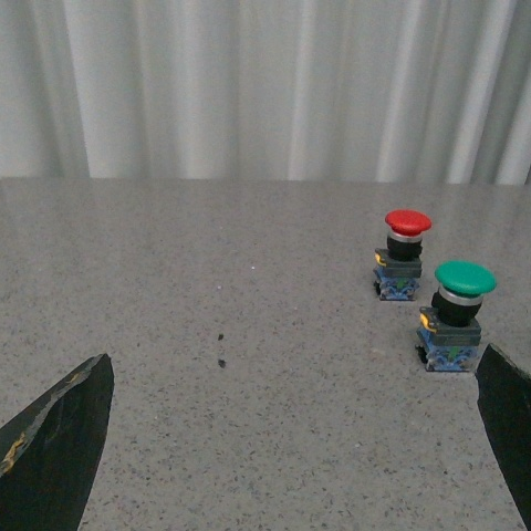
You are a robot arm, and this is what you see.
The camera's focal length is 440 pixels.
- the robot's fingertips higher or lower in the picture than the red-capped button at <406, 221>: lower
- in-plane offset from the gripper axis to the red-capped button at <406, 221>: right: 12.7 cm, down: 8.1 cm
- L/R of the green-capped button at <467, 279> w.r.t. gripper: right
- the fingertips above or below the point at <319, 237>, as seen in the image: below
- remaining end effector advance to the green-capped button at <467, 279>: 17.3 cm
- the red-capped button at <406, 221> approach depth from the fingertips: 26.8 cm
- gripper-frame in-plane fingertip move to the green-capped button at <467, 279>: right: 13.8 cm, down: 8.1 cm
